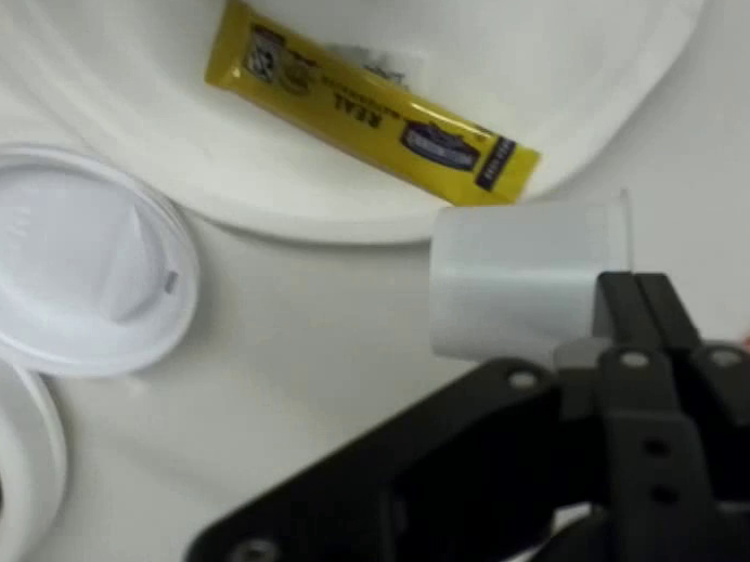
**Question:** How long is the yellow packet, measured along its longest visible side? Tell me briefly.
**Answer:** My estimate is 10.8 cm.

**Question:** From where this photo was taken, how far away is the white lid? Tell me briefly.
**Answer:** I'd say 28.3 cm.

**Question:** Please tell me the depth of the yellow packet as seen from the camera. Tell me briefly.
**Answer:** It's roughly 25.3 cm from the lens.

